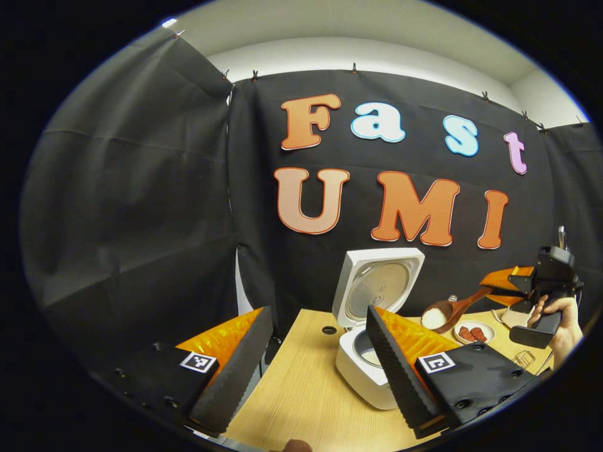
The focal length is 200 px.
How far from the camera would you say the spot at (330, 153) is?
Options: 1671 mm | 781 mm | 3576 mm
781 mm
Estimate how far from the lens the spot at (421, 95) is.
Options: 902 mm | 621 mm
621 mm
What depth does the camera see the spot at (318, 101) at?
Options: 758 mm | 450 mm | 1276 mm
758 mm
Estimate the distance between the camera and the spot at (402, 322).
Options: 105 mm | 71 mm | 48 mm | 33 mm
105 mm
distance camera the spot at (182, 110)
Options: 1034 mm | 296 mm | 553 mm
553 mm
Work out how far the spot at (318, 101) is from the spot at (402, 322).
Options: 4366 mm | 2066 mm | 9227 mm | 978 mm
978 mm
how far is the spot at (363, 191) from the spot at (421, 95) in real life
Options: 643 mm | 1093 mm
643 mm
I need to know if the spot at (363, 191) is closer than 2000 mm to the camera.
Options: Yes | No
Yes
